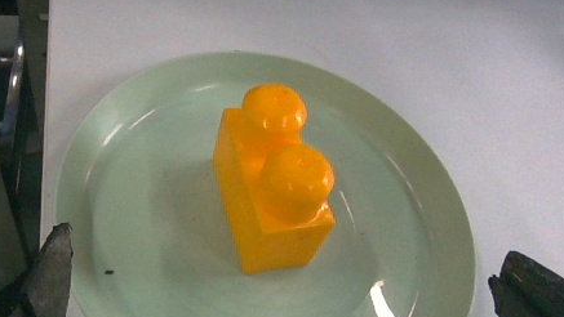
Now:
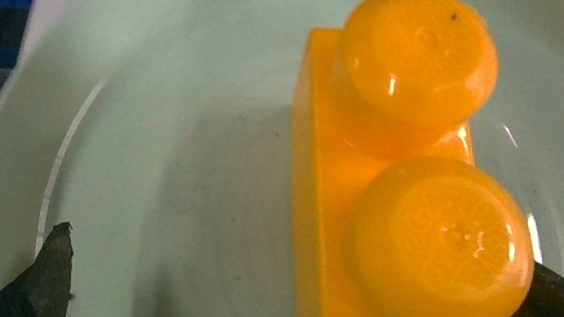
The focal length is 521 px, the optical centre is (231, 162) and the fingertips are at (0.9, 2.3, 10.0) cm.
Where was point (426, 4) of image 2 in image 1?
[274, 89]
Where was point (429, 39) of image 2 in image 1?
[277, 101]
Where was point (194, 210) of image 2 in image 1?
[171, 217]
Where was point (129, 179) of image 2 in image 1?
[131, 207]
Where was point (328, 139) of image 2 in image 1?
[244, 152]
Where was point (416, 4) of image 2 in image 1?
[270, 89]
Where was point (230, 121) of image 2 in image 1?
[180, 170]
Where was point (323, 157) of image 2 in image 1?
[243, 159]
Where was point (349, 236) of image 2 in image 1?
[265, 178]
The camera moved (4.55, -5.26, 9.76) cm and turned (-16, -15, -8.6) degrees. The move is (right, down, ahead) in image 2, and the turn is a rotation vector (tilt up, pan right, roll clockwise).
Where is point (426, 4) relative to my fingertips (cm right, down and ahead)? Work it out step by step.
Match in image 1: (274, 89)
Lens distortion: small
Without the rotation = (274, 89) rotated by (16, 15, 8.6) degrees = (453, -60)
Parallax in y = -60 - 4 = -64 px
Pixels from centre = -60 - 162 = -222 px
Depth = (focal length * move down - pixels from centre * move ahead) / parallax = (521 * (-5.26) - (-222) * 9.76) / (-64) = (-2740.46 - (-2166.72)) / (-64) = -573.74 / (-64) = 9.0 cm
Right of the camera = (x - centre x) * depth / focal length = (426 - 231) * 9.0 / 521 = 3.4 cm
Down from the camera = (y - centre y) * depth / focal length = (4 - 162) * 9.0 / 521 = -2.7 cm
Offset = (right, down, depth) - fingertips = (3.4, -2.7, 9.0) - (0.9, 2.3, 10.0) = (2.5, -5.0, -1.0) cm
Between the fingers? no
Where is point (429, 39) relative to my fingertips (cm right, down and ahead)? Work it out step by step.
Match in image 1: (277, 101)
Lens distortion: small
Without the rotation = (277, 101) rotated by (16, 15, 8.6) degrees = (453, -45)
Parallax in y = -45 - 39 = -84 px
Pixels from centre = -45 - 162 = -207 px
Depth = (focal length * move down - pixels from centre * move ahead) / parallax = (521 * (-5.26) - (-207) * 9.76) / (-84) = (-2740.46 - (-2020.32)) / (-84) = -720.14 / (-84) = 8.6 cm
Right of the camera = (x - centre x) * depth / focal length = (429 - 231) * 8.6 / 521 = 3.3 cm
Down from the camera = (y - centre y) * depth / focal length = (39 - 162) * 8.6 / 521 = -2.0 cm
Offset = (right, down, depth) - fingertips = (3.3, -2.0, 8.6) - (0.9, 2.3, 10.0) = (2.4, -4.3, -1.4) cm
Between the fingers? no
